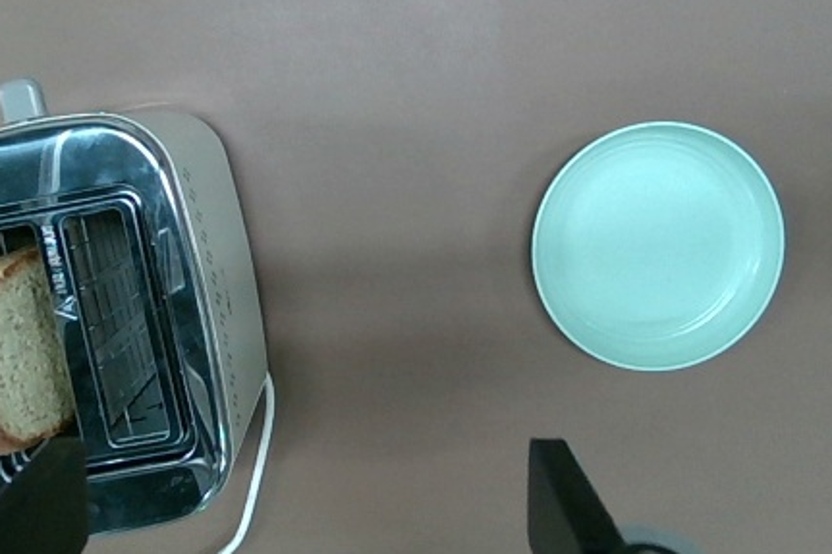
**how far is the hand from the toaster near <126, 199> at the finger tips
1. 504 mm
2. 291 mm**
2

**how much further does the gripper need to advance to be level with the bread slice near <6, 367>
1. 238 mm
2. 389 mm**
1

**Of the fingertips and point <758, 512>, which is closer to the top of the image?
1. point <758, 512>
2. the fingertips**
2

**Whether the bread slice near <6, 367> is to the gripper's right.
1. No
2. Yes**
1

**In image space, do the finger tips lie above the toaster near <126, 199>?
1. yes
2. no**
2

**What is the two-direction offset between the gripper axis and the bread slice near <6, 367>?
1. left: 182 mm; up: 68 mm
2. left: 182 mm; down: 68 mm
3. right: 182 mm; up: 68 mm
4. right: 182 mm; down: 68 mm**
2

